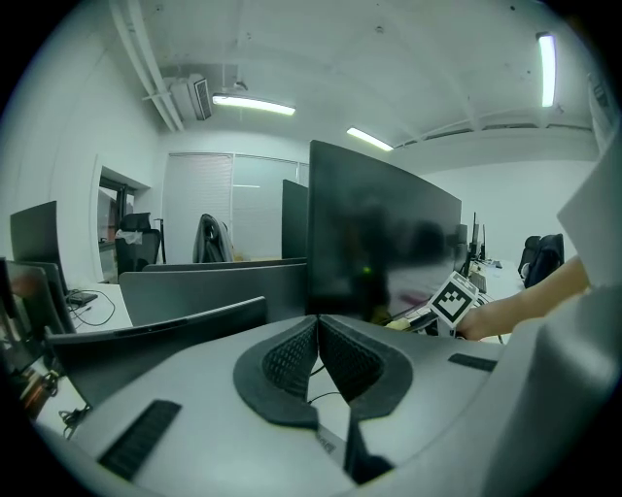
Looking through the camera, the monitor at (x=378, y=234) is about 25.3 centimeters away.
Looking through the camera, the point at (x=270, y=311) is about 28.7 centimeters away.
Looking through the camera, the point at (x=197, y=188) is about 194.2 centimeters away.
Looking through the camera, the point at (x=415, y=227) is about 29.7 centimeters away.
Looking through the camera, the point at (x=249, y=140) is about 216.8 centimeters away.
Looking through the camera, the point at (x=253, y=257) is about 249.1 centimeters away.
